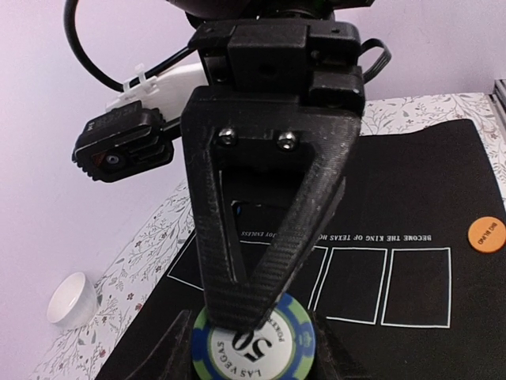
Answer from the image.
The separation between the fingertips and the orange disc @ (480,229) measures 11.6 inches.
